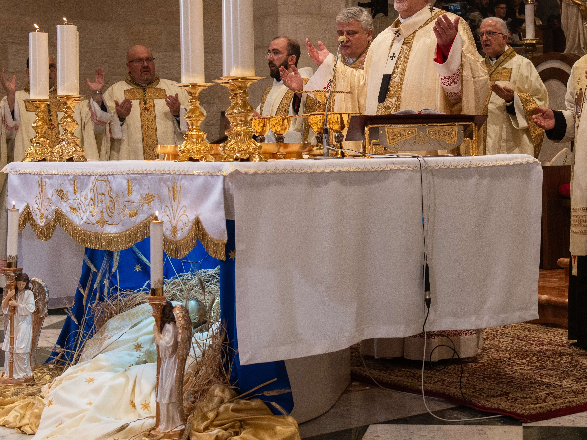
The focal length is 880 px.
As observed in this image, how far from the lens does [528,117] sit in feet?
20.4

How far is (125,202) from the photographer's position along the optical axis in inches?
135

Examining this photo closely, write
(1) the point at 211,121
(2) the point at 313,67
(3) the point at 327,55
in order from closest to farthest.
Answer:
1. (3) the point at 327,55
2. (2) the point at 313,67
3. (1) the point at 211,121

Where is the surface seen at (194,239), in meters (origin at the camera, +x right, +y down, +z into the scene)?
(-0.34, 0.07, 3.07)

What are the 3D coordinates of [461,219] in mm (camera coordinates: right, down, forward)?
(653, -3, 3421)

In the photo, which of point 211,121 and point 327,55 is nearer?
point 327,55

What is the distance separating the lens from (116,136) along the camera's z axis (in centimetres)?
731

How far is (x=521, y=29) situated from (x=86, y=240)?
35.8 feet

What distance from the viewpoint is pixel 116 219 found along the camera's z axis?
11.4 feet

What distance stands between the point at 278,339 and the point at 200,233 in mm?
451

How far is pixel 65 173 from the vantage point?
3.81 metres

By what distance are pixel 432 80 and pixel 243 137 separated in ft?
5.17

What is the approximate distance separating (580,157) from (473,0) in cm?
1034

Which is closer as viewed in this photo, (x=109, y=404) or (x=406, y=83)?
(x=109, y=404)

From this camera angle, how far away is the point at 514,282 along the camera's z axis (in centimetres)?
358

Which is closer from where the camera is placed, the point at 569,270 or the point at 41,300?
the point at 41,300

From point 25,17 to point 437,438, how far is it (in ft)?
24.6

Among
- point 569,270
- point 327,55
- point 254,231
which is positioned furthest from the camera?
point 569,270

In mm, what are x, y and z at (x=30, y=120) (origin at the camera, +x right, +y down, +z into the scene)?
(-2191, -828, 7449)

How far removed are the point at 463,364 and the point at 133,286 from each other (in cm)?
169

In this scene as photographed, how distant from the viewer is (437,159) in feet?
11.0

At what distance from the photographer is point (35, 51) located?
4.36 m

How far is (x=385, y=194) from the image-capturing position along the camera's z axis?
3.25 meters
